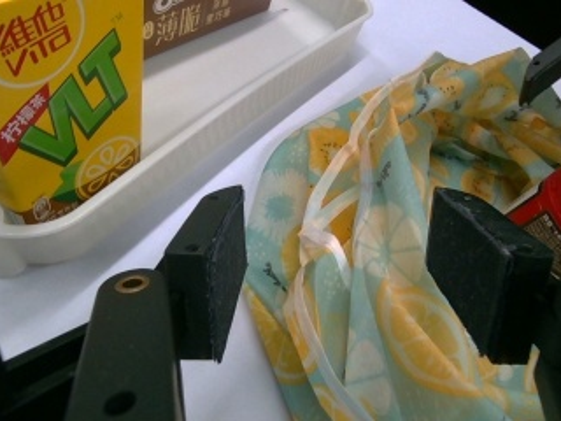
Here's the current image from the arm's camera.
Question: Can you estimate how far the spot at pixel column 14, row 342 is from the spot at pixel column 532, row 246?
(A) 8.3 centimeters (B) 18.1 centimeters
Answer: (B) 18.1 centimeters

Question: Find the distance between the spot at pixel column 314, row 142 and the camera.
(A) 21.5 centimeters (B) 10.5 centimeters
Answer: (A) 21.5 centimeters

Question: Is distance camera to the spot at pixel column 81, row 107 smaller than 8.4 centimeters?
(A) No (B) Yes
Answer: (A) No

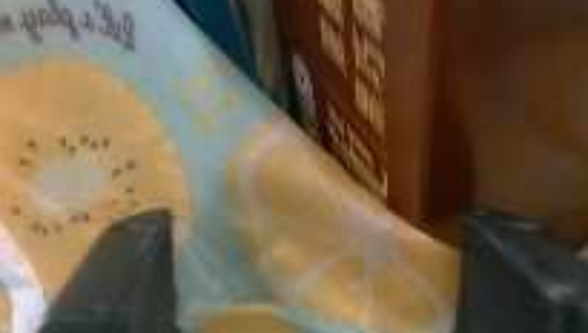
Question: Can you estimate how far the spot at pixel column 532, row 271 is from the spot at pixel column 18, row 12?
(A) 11.1 centimeters (B) 6.0 centimeters
Answer: (A) 11.1 centimeters

Question: Find the distance between the spot at pixel column 532, row 271 and the camera.
(A) 14.6 centimeters (B) 7.5 centimeters (C) 2.0 centimeters (D) 3.9 centimeters
Answer: (B) 7.5 centimeters

Question: Is distance camera to the spot at pixel column 1, row 196 smaller than 8 centimeters?
(A) No (B) Yes
Answer: (A) No

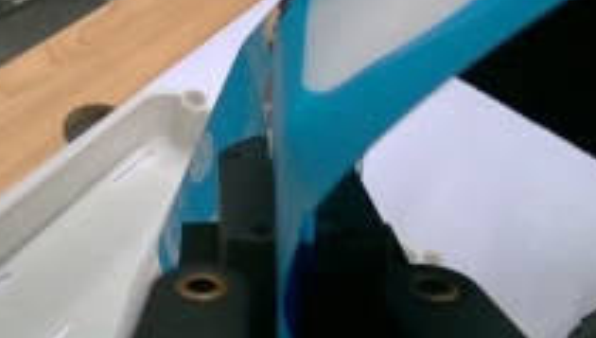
Question: Can you estimate how far the spot at pixel column 211, row 285 is from the spot at pixel column 327, row 242? Answer in centimetres.
Answer: 1.6 centimeters.

Question: Find the distance between the spot at pixel column 282, row 248 and the camera.
(A) 22.9 centimeters (B) 38.7 centimeters (C) 8.1 centimeters (D) 13.6 centimeters
Answer: (C) 8.1 centimeters

Question: Is distance camera to the spot at pixel column 191, row 21 smaller than 100 centimeters?
(A) Yes (B) No
Answer: (A) Yes

